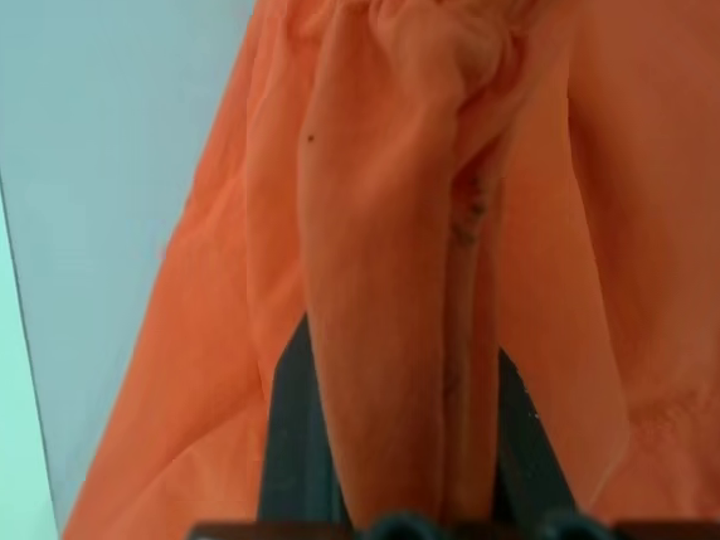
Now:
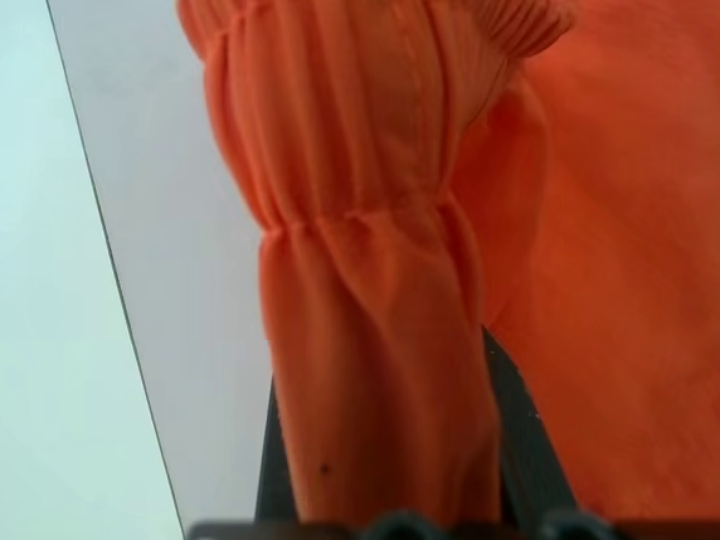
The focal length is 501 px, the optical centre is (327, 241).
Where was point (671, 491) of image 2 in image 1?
[608, 334]
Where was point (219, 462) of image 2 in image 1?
[111, 274]
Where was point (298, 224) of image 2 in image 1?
moved
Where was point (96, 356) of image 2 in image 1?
out of view
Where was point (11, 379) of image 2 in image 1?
out of view
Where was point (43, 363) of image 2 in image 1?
out of view
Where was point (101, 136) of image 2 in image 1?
out of view
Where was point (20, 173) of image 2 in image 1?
out of view
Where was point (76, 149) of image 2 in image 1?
out of view
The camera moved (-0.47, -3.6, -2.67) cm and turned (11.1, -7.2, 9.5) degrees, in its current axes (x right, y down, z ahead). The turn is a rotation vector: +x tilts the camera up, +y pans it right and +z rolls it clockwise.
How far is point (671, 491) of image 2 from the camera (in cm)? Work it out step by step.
In image 1: (608, 334)
Lens distortion: small
With the camera's turn undone = (608, 334) rotated by (-11.1, 7.2, -9.5) degrees = (737, 391)
Parallax in y = 391 - 491 = -100 px
Pixels from centre = 391 - 241 = 150 px
Depth = (focal length · move down - pixels from centre · move ahead) / parallax = (501 · (-3.6) - 150 · (-2.67)) / (-100) = (-1803.6 - (-400.5)) / (-100) = -1403.1 / (-100) = 14.0 cm
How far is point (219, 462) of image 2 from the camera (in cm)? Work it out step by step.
In image 1: (111, 274)
Lens distortion: small
With the camera's turn undone = (111, 274) rotated by (-11.1, 7.2, -9.5) degrees = (192, 400)
Parallax in y = 400 - 462 = -62 px
Pixels from centre = 400 - 241 = 159 px
Depth = (focal length · move down - pixels from centre · move ahead) / parallax = (501 · (-3.6) - 159 · (-2.67)) / (-62) = (-1803.6 - (-424.53)) / (-62) = -1379.07 / (-62) = 22.2 cm
